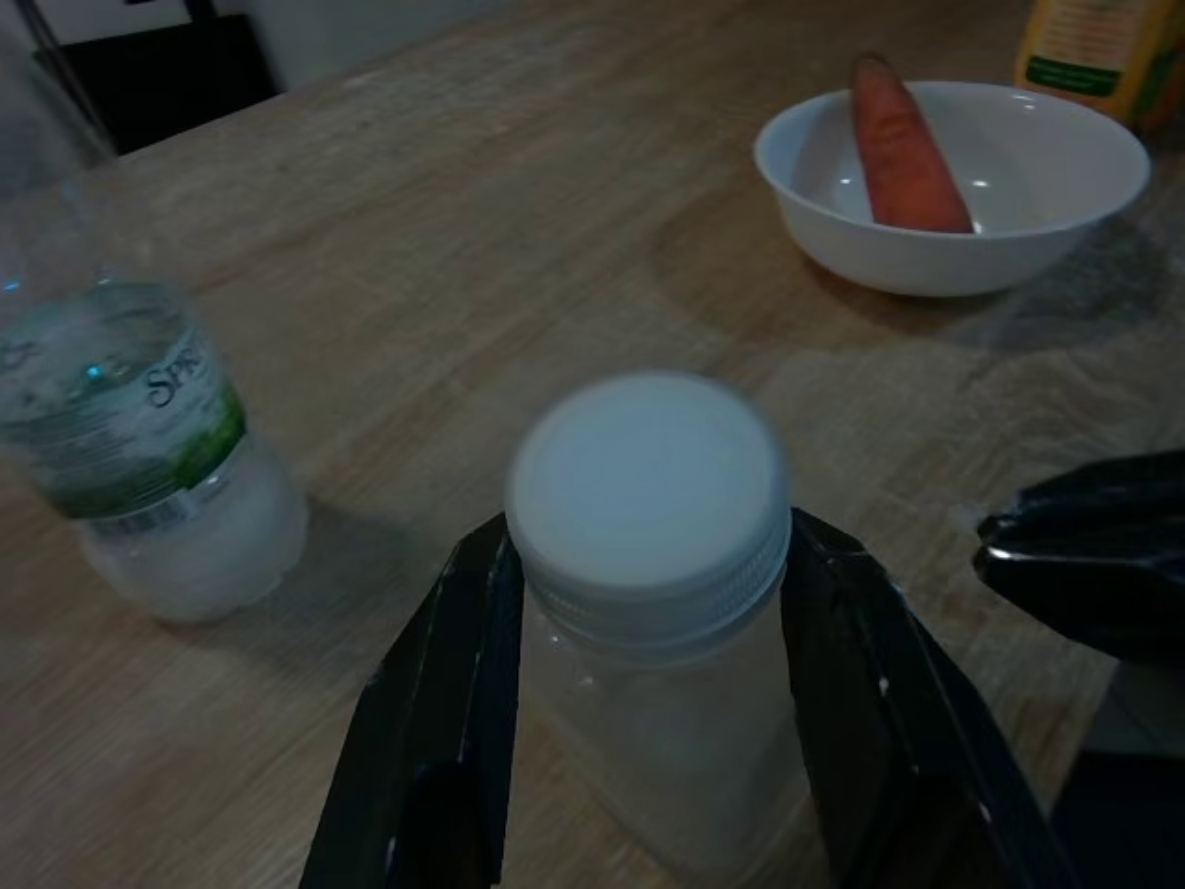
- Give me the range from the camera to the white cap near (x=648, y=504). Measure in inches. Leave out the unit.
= 3.5
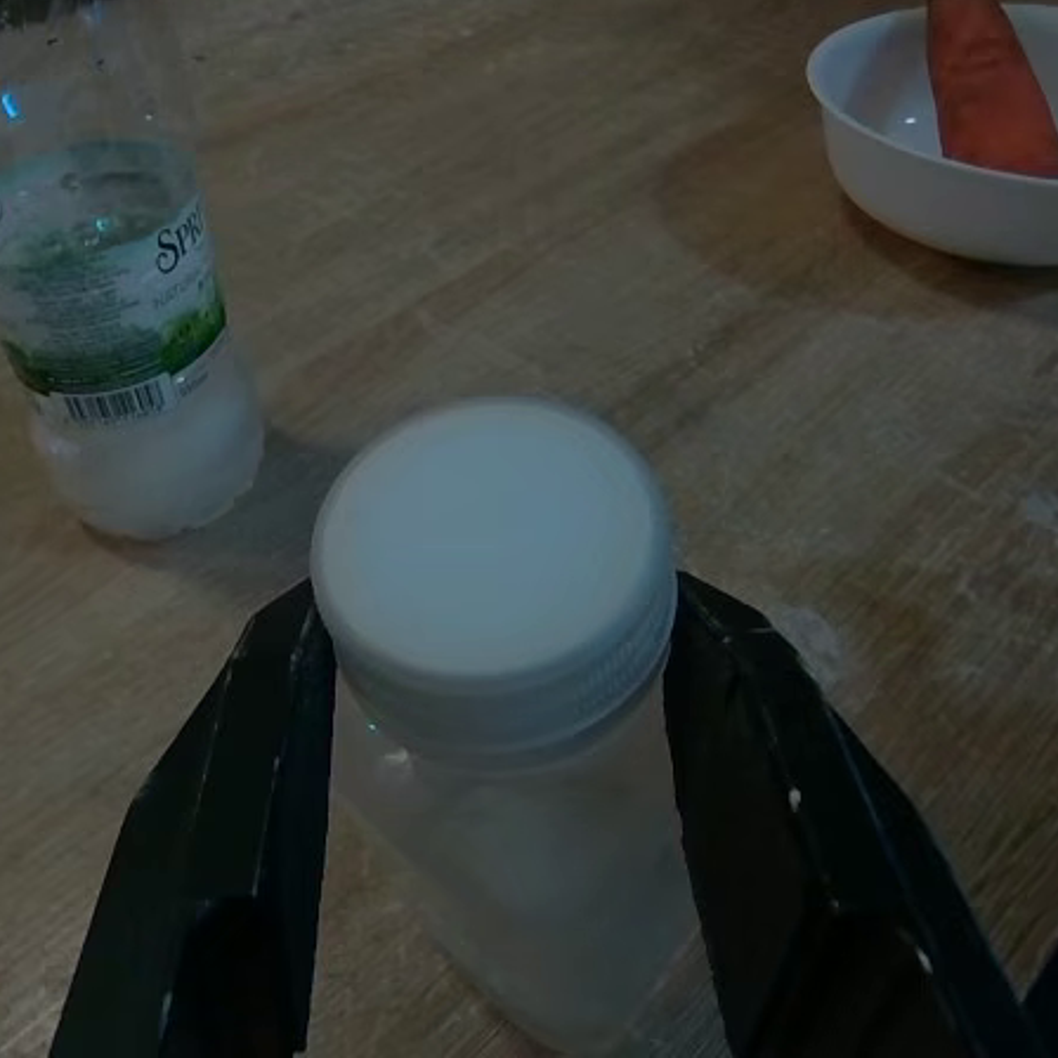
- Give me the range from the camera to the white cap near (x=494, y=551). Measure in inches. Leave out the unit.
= 3.6
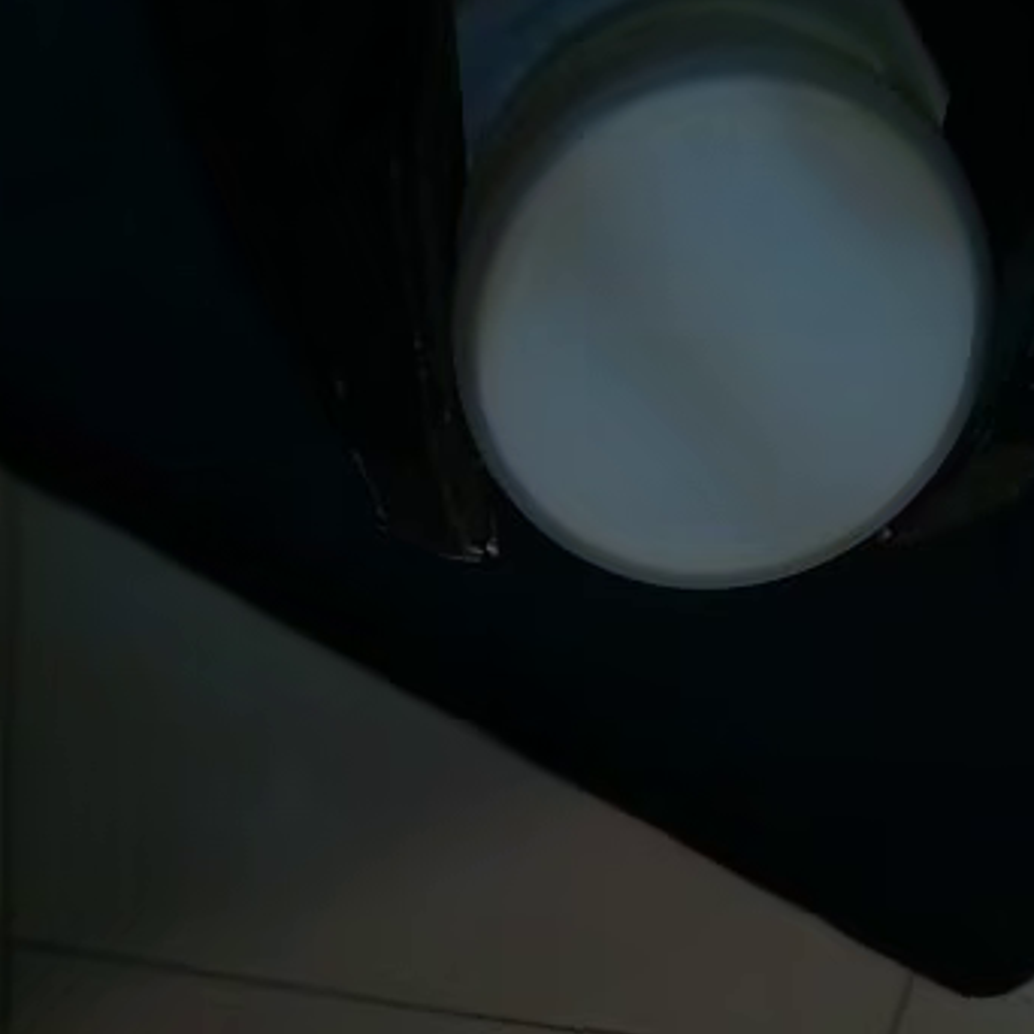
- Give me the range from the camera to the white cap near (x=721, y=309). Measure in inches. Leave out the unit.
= 2.7
